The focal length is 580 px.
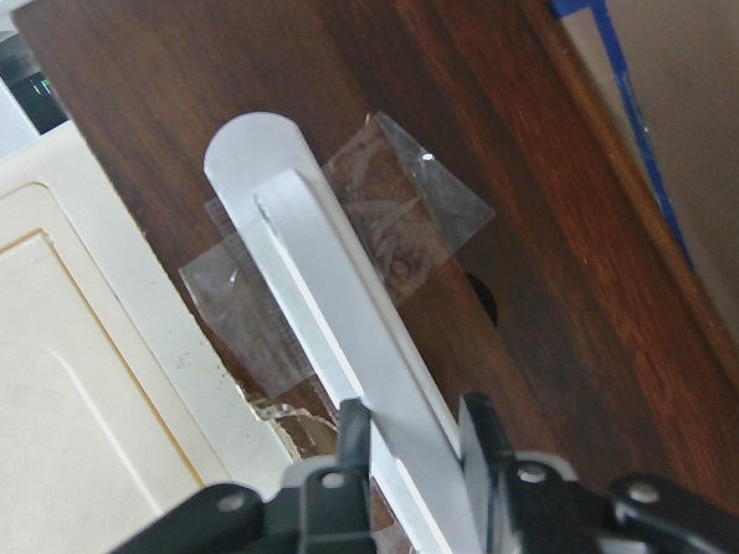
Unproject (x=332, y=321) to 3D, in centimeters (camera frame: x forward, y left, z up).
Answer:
(15.0, 1.0, -1.1)

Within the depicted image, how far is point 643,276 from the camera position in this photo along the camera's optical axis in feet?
0.88

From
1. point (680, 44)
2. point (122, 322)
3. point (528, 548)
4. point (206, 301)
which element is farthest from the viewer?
point (122, 322)

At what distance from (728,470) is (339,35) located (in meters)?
0.27

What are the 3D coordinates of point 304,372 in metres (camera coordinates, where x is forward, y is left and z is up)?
(0.191, 0.021, -0.031)

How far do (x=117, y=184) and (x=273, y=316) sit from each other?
71mm

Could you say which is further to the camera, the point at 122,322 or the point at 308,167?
the point at 122,322

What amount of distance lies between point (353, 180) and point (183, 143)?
6.0 cm

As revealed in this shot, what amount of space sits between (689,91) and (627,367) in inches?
4.80

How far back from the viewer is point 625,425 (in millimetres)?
267

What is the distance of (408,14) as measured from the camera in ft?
0.84

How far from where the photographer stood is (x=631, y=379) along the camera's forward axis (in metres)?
0.27

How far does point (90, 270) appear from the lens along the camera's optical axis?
247 millimetres

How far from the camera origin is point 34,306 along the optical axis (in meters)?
0.24

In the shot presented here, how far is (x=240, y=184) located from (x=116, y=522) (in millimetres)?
178

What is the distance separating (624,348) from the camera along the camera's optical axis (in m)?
0.27

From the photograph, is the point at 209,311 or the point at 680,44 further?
the point at 680,44

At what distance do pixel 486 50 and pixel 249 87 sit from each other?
116 mm

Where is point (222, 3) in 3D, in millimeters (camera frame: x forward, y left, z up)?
(201, 51, 95)

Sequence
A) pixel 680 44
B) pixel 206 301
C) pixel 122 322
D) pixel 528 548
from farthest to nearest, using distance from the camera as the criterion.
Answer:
pixel 122 322 > pixel 680 44 > pixel 206 301 > pixel 528 548

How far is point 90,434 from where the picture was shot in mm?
251

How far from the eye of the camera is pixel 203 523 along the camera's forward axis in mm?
97
